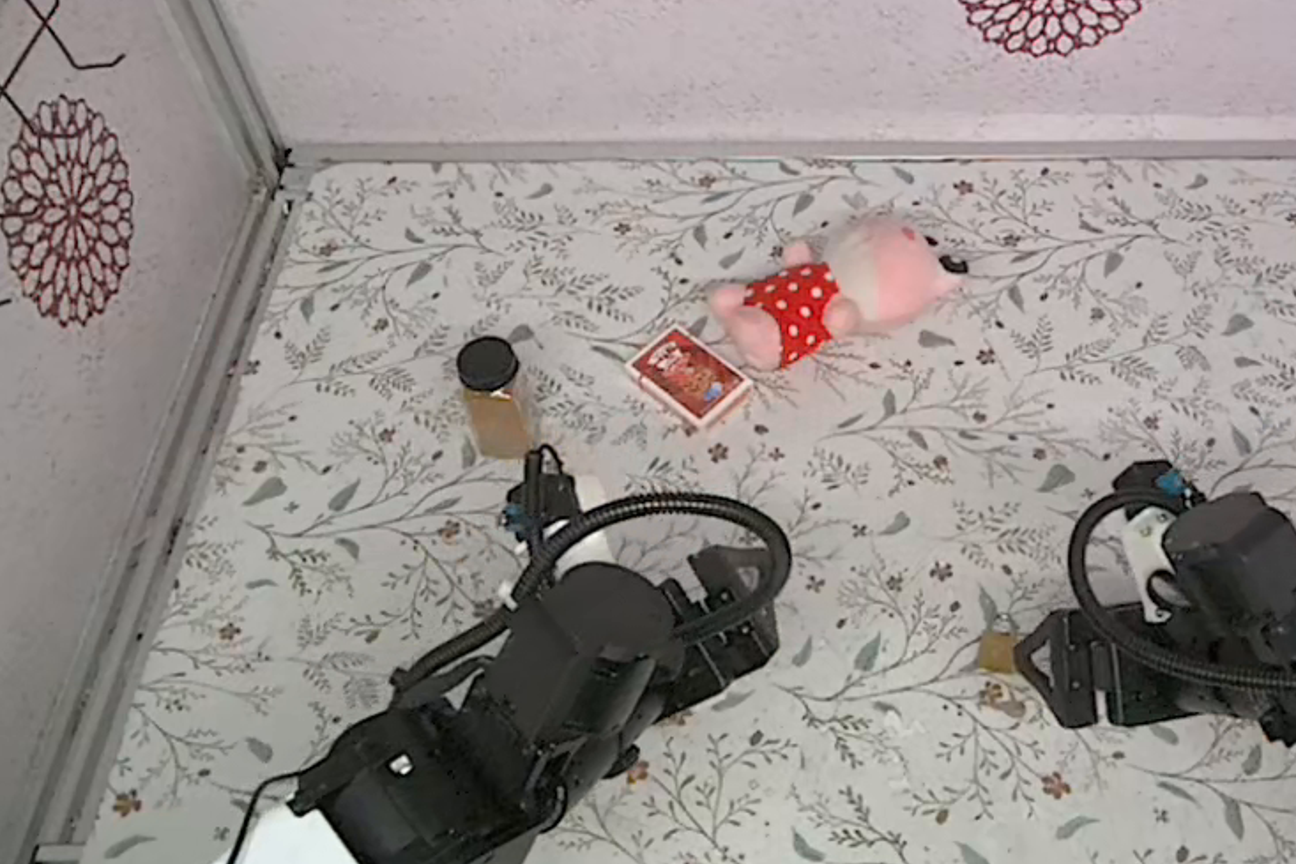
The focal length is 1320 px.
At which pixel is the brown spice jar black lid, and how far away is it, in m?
(501, 417), 0.980 m
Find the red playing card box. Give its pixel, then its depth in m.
(686, 373), 1.055 m
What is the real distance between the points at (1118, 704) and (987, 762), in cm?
16.9
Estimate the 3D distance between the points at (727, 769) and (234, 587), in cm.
39.0
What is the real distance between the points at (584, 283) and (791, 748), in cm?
44.5
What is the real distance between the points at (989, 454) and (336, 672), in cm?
50.0
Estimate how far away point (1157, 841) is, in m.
0.844
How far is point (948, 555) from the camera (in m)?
0.972
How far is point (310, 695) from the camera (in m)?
0.902
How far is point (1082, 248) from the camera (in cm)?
117.0
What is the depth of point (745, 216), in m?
1.185
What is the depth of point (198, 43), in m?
1.142
